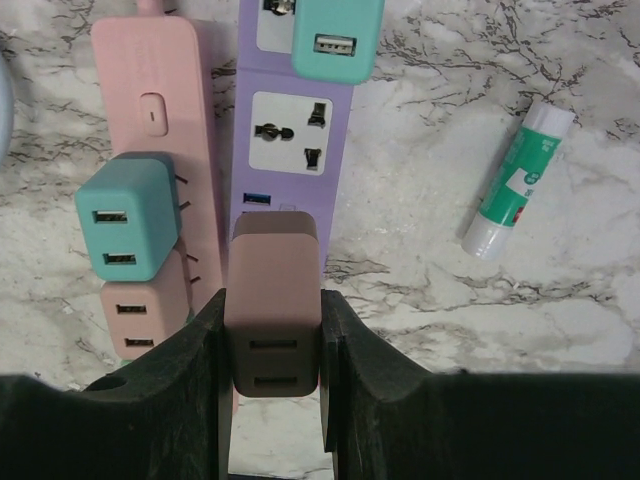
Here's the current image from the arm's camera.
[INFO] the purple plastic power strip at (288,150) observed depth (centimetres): 19.0
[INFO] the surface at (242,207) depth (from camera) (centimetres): 20.2
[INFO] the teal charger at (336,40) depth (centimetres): 12.8
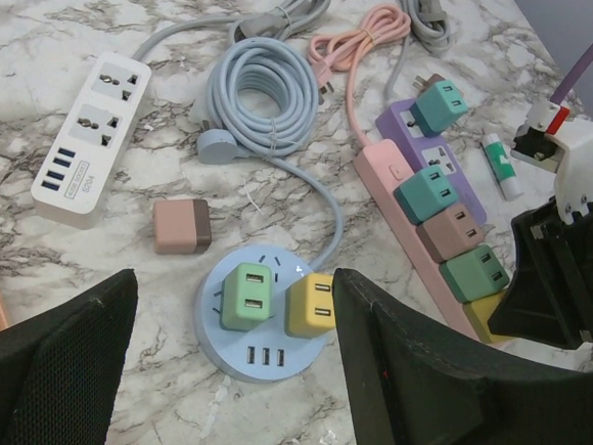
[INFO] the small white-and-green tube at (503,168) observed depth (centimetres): 54.7
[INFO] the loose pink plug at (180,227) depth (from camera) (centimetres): 35.0
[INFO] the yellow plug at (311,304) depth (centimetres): 31.7
